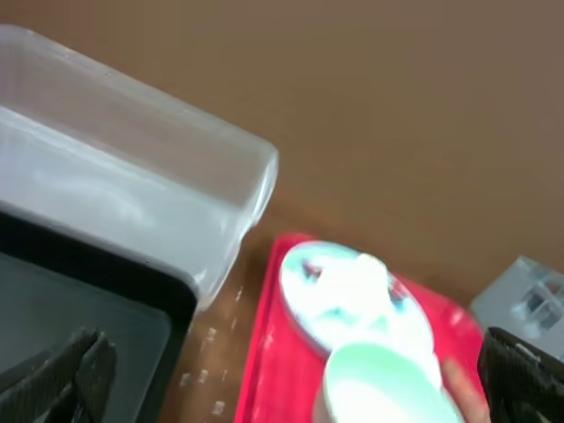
Looking at this photo, what's the depth of the point at <322, 149>?
Options: 204 millimeters | 348 millimeters | 594 millimeters | 1012 millimeters
Answer: 594 millimeters
is the camera less than 280 millimeters away from the point at <336, 291>
Options: Yes | No
Answer: No
Depth estimate for the point at <65, 27>, please.
Options: 553 millimeters | 1179 millimeters
Answer: 553 millimeters
The point at <322, 149> is how far from the point at <185, 209>?
Options: 250 millimeters | 540 millimeters
Answer: 250 millimeters
